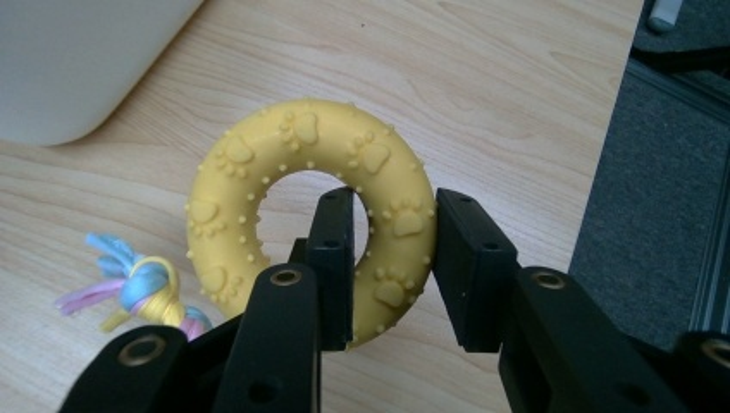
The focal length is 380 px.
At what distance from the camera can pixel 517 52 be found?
22.7cm

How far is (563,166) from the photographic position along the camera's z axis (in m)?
0.21

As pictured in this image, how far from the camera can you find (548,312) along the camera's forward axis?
0.06 m

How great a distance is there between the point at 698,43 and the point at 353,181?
4.874 feet

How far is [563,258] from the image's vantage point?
0.19 m

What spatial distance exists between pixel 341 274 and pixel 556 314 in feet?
0.13

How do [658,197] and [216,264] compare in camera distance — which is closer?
[216,264]

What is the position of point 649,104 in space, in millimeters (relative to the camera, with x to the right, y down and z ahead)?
(782, -280, 1016)

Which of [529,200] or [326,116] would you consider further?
[529,200]

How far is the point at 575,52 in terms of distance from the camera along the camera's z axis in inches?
9.07

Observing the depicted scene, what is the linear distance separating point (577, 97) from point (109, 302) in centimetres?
27.0

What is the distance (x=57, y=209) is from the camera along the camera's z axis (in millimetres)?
179

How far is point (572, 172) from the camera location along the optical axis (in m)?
0.20

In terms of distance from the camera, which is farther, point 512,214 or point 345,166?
point 512,214

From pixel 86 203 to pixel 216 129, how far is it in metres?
0.07

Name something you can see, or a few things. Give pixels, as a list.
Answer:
- knotted rope tassel (142, 291)
- yellow ring toy (310, 207)

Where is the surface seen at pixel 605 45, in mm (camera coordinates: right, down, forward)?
(152, -101, 234)

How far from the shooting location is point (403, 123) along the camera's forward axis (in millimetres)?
206
